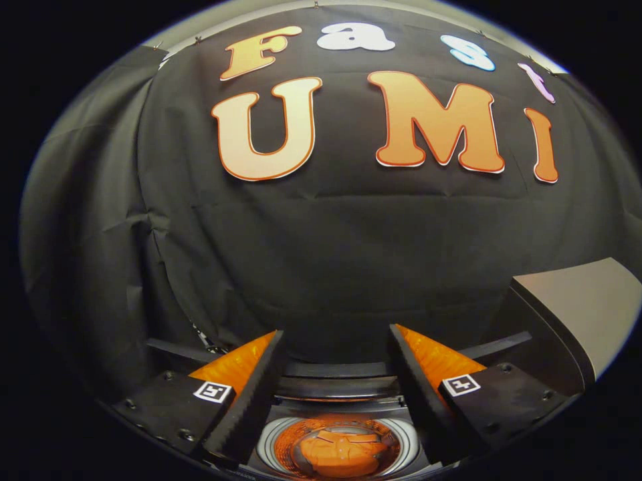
Input: Along the viewing direction, how far away is pixel column 231, row 212?
Output: 611 mm or so.
Input: If you measured from the camera, would pixel column 438, row 100 or pixel column 441, row 280 be closer?
Output: Pixel column 438, row 100 is the nearer one.
Input: From pixel column 355, row 242, how far is pixel column 231, row 212?
Output: They're about 373 mm apart.
Input: Judging from the image, how far is pixel column 451, row 113 from pixel column 417, row 208?
Output: Roughly 330 mm.
